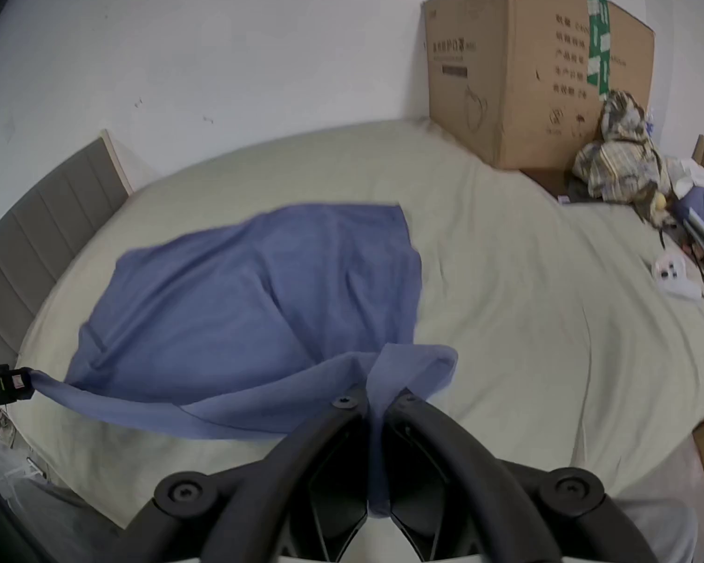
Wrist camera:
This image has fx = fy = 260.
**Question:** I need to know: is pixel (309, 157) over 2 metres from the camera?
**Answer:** No.

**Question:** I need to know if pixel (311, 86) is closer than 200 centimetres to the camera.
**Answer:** Yes.

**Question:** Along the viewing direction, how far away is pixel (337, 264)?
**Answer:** 34.0 centimetres.

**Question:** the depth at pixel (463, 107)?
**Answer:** 59.7 centimetres.

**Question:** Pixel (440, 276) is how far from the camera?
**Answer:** 31.7 centimetres.

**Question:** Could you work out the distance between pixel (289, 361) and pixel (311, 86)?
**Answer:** 102.2 centimetres.

